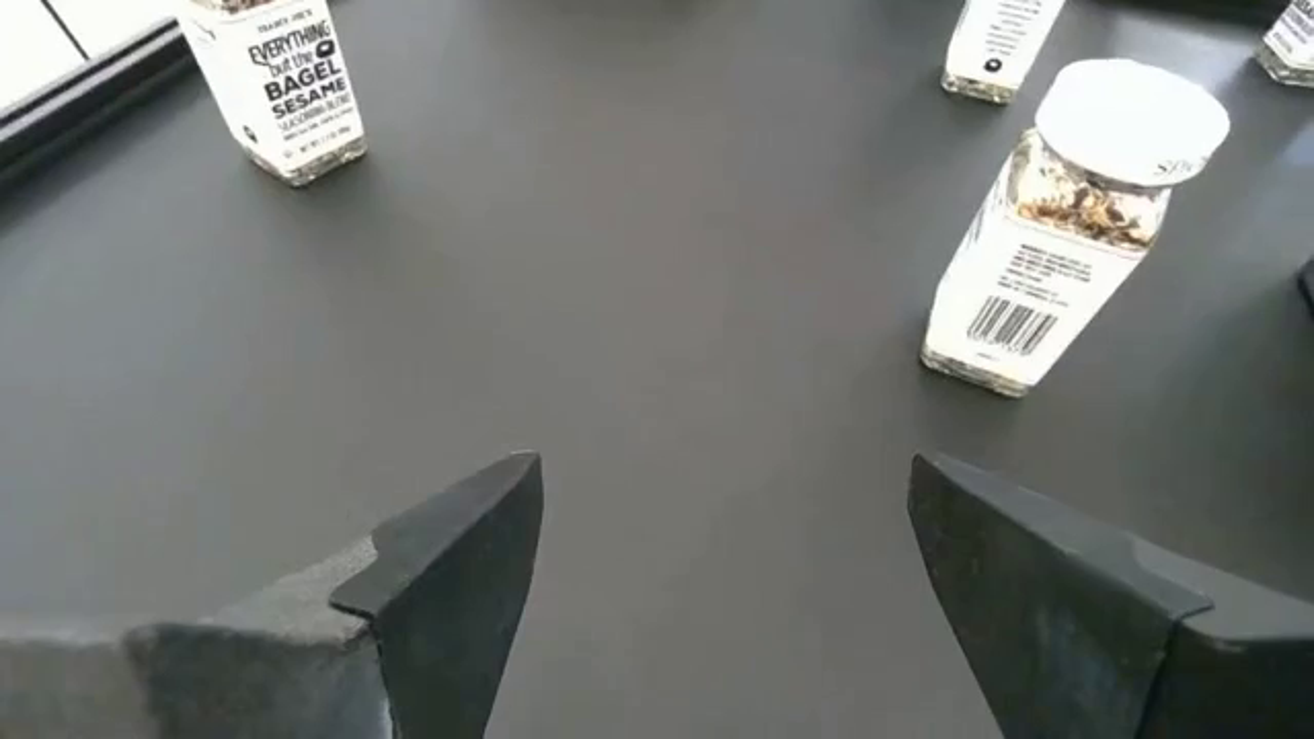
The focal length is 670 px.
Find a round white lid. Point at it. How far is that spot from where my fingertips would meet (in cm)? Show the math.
Where the fingertips would meet: pixel (723, 493), depth ≈ 11.0 cm
Round white lid: pixel (1134, 120), depth ≈ 17.9 cm
Forward = object depth - fingertip depth = 17.9 - 11.0 = 6.9 cm
Right of the fingertips ≈ 11.8 cm
Down from the fingertips ≈ -8.9 cm
Total distance = sqrt(forward^2 + right^2 + down^2) = sqrt(6.9^2 + 11.8^2 + (-8.9)^2) = 16.3 cm
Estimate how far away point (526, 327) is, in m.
0.252
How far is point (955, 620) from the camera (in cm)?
9.3
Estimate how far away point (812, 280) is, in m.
0.280
